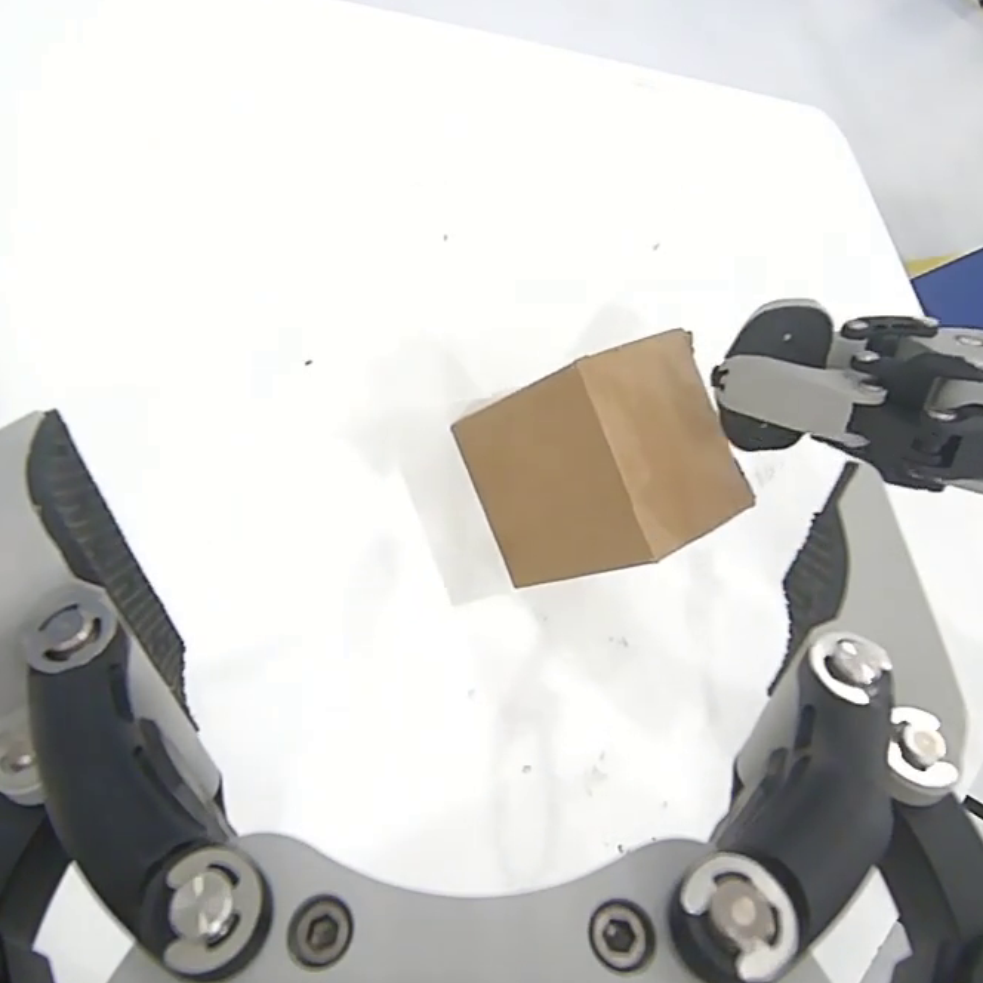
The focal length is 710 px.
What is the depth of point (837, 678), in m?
0.079
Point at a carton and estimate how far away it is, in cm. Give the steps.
Pixel: (594, 474)
Edge pixels: (565, 367), (642, 564)
Span in pixels = sqrt((642 - 565)^2 + (564 - 367)^2) = 212 px
Actual span: about 7.9 cm
Depth = focal length * actual span / span in pixels = 710 * 7.9 / 212 = 26.5 cm
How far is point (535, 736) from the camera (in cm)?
30.3
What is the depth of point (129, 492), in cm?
23.5
